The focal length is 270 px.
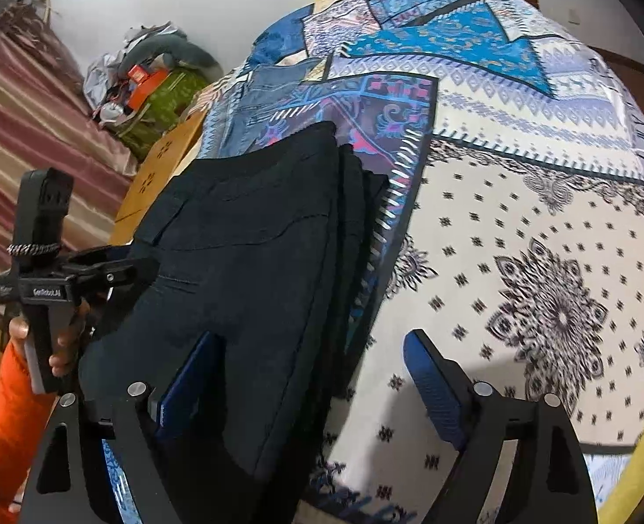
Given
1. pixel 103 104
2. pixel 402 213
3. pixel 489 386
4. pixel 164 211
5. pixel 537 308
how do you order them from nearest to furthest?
1. pixel 489 386
2. pixel 537 308
3. pixel 402 213
4. pixel 164 211
5. pixel 103 104

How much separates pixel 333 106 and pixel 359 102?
0.025m

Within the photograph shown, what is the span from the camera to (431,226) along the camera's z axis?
14.7 centimetres

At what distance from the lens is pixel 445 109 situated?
198 mm

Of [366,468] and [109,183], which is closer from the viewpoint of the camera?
[366,468]

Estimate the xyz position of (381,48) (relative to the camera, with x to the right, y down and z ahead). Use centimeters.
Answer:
(7.3, -24.9, 23.8)

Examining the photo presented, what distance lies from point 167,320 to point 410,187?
170 millimetres

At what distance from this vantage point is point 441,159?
0.183m

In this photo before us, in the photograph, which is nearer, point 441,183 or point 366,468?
point 366,468

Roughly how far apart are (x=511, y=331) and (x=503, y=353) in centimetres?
1.2

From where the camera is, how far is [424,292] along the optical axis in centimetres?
12.6

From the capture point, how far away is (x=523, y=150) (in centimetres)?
17.2

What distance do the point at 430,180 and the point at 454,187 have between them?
17mm

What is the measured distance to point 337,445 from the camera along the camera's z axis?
3.77 inches

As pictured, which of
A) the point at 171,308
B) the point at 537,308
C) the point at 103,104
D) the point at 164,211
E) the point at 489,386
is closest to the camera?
the point at 489,386

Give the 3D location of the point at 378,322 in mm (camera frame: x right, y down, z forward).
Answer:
(27, 28, 125)

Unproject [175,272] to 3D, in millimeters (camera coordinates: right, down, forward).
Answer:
(-90, 6, 150)

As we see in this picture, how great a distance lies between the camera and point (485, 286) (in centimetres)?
11.9

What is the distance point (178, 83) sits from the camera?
45.38 inches

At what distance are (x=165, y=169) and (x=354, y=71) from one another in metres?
0.597

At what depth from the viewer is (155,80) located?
1034mm

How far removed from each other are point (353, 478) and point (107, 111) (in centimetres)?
207.8

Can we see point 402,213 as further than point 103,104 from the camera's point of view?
No
